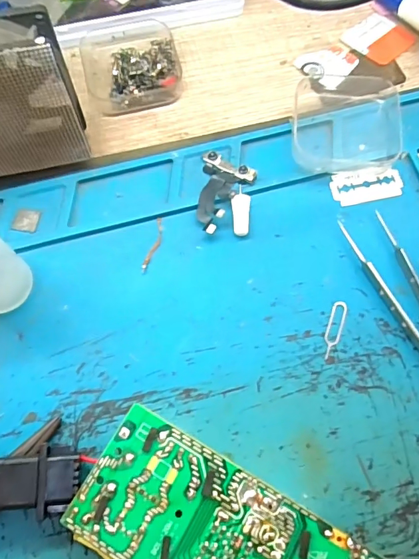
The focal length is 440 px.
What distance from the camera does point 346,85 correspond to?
29.3cm

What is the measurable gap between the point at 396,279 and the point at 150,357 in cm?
14.3

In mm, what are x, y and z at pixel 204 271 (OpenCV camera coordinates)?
(-3, -4, 248)

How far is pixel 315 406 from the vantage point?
0.223 m

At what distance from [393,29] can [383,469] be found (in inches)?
11.40

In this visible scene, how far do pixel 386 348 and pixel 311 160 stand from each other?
11.9 cm

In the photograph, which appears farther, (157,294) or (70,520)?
(157,294)

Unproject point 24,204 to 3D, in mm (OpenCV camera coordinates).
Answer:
(-110, -45, 262)

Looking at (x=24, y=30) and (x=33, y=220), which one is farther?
(x=33, y=220)

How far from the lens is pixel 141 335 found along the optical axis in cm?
23.7

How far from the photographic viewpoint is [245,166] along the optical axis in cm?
26.1

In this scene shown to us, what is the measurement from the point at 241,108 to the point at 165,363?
17.4 centimetres

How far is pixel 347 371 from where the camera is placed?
0.229m

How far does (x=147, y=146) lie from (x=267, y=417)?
0.180 m

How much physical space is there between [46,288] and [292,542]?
0.573 feet

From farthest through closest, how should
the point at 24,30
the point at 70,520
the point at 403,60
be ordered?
the point at 403,60, the point at 24,30, the point at 70,520

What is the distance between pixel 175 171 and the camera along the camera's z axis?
26.6 cm

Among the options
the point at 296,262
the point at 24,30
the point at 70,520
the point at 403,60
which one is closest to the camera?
the point at 70,520

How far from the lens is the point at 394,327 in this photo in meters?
0.236

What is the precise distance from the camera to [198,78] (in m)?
0.302

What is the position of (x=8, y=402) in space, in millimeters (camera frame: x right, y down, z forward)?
(-103, 63, 225)

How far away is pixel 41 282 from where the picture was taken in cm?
24.6
